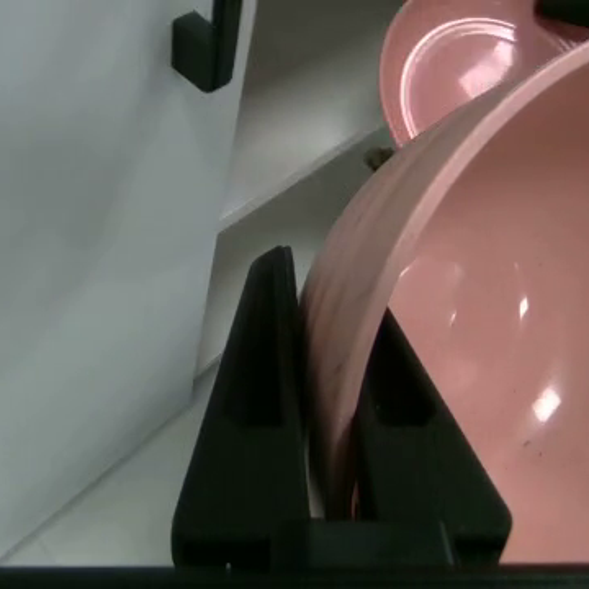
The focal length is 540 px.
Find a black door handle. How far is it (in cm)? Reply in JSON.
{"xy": [203, 40], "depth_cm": 19.1}
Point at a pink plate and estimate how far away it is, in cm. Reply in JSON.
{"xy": [462, 43], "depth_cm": 36.7}
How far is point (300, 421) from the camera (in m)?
0.081
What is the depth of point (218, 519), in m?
0.070
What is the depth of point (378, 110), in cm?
48.1
